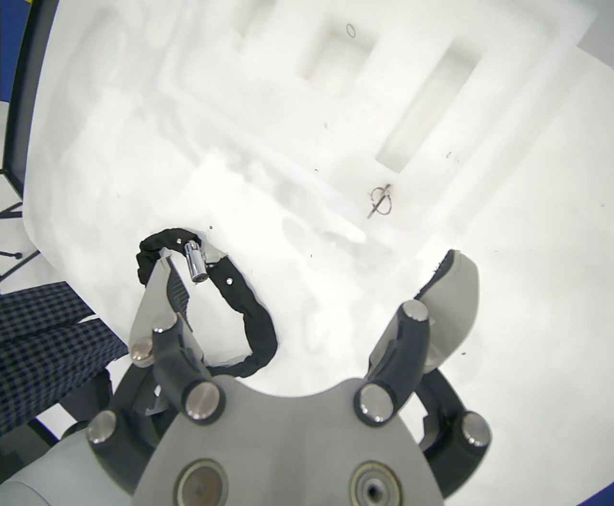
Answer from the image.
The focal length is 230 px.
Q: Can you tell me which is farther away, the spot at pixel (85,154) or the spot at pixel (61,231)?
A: spot at pixel (61,231)
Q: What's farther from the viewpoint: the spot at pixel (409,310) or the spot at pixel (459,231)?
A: spot at pixel (459,231)
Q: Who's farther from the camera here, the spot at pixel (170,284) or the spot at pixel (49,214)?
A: spot at pixel (49,214)
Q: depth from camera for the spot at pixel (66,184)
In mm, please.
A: 376
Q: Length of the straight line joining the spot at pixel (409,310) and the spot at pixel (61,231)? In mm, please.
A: 584
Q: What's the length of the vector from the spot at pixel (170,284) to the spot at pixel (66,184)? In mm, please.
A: 457
